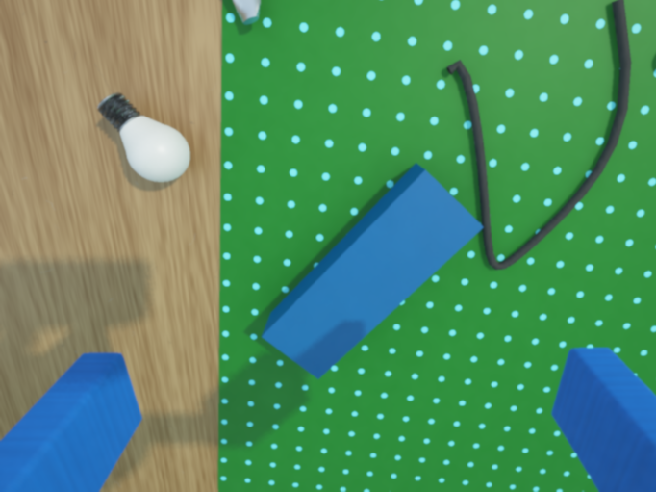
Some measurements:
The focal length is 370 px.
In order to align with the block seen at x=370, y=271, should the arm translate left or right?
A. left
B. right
B. right
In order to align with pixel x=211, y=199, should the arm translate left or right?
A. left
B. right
A. left
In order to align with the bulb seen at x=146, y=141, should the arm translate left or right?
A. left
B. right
A. left
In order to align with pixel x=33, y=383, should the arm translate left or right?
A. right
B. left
B. left
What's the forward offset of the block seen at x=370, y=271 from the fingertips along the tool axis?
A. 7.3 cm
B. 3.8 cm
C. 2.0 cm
A. 7.3 cm
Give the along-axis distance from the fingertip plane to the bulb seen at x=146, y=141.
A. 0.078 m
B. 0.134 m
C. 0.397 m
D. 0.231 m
A. 0.078 m
